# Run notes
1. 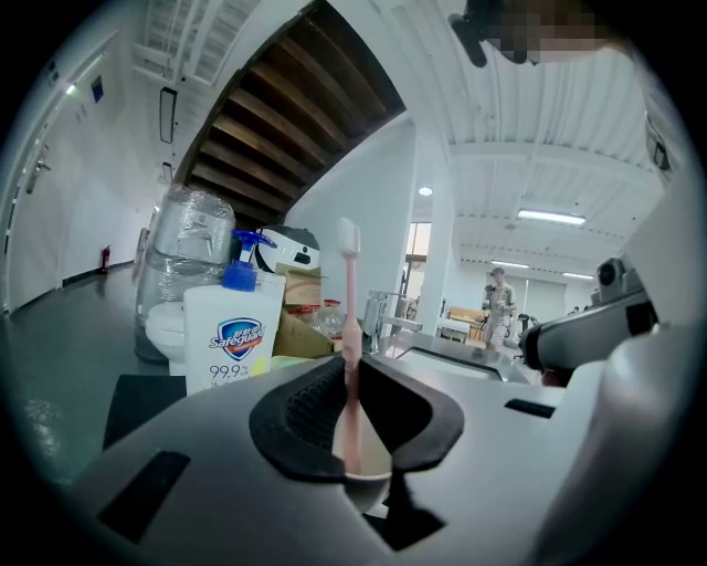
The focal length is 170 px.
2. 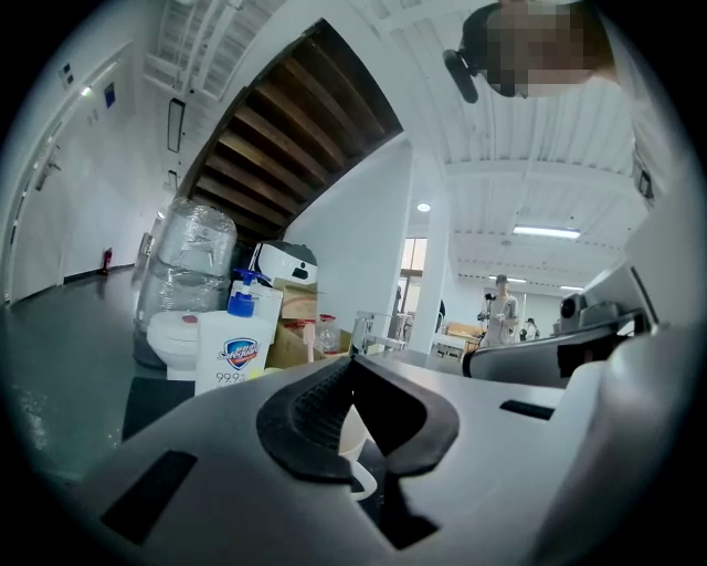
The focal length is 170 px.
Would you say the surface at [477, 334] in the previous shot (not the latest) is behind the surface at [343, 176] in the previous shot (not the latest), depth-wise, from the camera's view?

yes

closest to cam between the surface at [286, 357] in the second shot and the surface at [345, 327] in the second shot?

That would be the surface at [286, 357] in the second shot.

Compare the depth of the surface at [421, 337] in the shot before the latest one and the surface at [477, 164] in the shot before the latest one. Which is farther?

The surface at [477, 164] in the shot before the latest one.

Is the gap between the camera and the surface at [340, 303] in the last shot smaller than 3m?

yes

